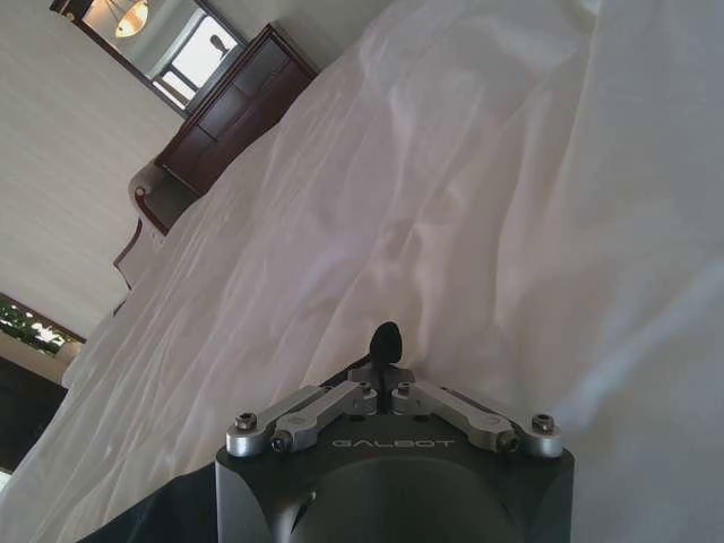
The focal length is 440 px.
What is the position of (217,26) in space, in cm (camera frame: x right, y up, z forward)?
(-92.7, 165.3, 291.2)

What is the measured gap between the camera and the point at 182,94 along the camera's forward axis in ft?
10.165

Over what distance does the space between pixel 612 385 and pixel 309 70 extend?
2.857 meters

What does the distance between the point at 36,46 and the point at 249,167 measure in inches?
113.43

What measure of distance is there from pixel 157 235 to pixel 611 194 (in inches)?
121.64

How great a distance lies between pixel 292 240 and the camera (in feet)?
1.554

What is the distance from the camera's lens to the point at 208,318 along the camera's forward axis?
1.725 ft

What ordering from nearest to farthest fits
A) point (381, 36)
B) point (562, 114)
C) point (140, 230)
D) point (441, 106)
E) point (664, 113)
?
point (664, 113), point (562, 114), point (441, 106), point (381, 36), point (140, 230)

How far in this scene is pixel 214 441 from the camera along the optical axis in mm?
330

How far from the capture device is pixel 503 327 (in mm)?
197

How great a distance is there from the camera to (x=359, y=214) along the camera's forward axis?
411mm

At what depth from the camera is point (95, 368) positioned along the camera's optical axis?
2.814 ft

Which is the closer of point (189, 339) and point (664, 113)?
point (664, 113)

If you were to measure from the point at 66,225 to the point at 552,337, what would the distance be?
4180 mm

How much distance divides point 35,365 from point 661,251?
215.45 inches

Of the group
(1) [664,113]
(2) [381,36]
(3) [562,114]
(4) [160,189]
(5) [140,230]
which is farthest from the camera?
(5) [140,230]

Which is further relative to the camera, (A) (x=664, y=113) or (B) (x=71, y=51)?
(B) (x=71, y=51)

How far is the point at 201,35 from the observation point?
9.625ft

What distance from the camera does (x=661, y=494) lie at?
122 mm

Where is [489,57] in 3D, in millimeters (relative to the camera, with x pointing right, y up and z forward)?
(118, 196, 394)

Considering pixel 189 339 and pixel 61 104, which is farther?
pixel 61 104

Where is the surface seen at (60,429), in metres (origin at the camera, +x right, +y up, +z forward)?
(-0.477, -0.248, 0.705)

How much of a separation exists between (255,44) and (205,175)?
2.928 feet
